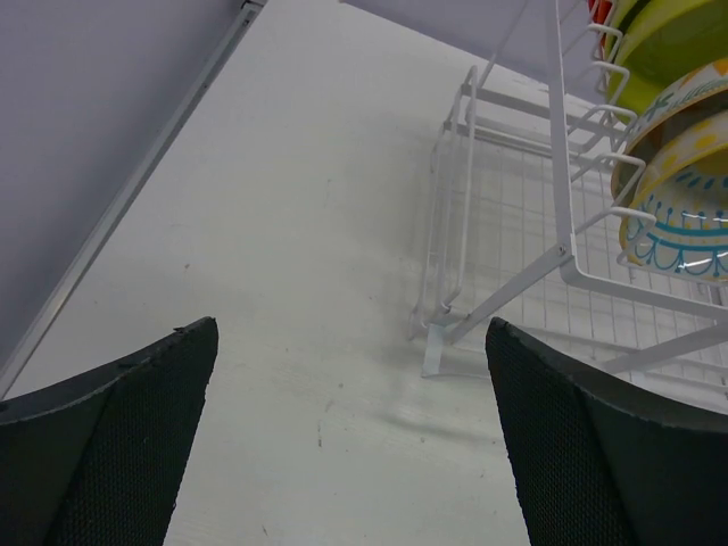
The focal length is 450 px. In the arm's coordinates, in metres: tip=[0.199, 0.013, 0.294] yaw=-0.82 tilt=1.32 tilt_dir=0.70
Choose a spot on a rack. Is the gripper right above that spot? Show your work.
Rack: pixel (521, 245)
Where the gripper would land: (297, 443)
Gap right in the picture: about 0.248 m
Gap up in the picture: about 0.228 m
Picture right, in the arm's axes = (cos(yaw), sin(yaw)) = (cos(-0.82), sin(-0.82)) = (0.682, -0.731)
Picture up, in the arm's axes = (-sin(yaw), cos(yaw)) = (0.731, 0.682)
Move = gap right * picture right + gap up * picture up = 0.248 * (0.682, -0.731) + 0.228 * (0.731, 0.682) = (0.336, -0.026) m
Target = tip + move = (0.199, 0.013) + (0.336, -0.026) = (0.535, -0.013) m
Distance to move = sqrt(0.336^2 + (-0.026)^2) = 0.337 m
Lined up (within 0.02 m)? 0.337 >= 0.02, so no
